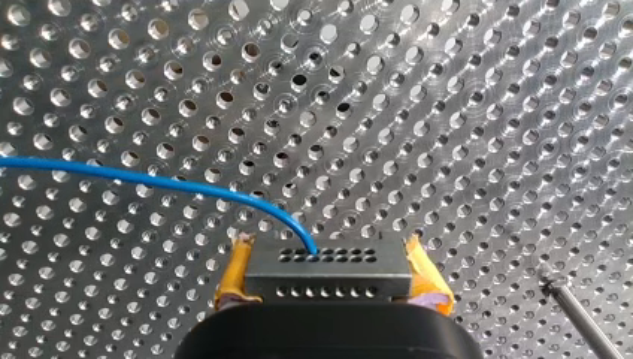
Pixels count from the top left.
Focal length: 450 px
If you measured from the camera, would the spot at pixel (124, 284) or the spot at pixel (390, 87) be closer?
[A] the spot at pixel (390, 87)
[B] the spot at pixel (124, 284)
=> [A] the spot at pixel (390, 87)
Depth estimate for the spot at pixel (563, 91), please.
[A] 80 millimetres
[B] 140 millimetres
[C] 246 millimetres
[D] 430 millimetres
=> [C] 246 millimetres
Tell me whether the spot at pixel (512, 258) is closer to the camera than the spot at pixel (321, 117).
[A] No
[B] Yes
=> [A] No
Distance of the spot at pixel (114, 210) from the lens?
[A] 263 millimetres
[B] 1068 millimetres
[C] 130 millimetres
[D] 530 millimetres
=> [A] 263 millimetres
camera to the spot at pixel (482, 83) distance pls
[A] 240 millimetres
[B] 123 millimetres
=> [A] 240 millimetres
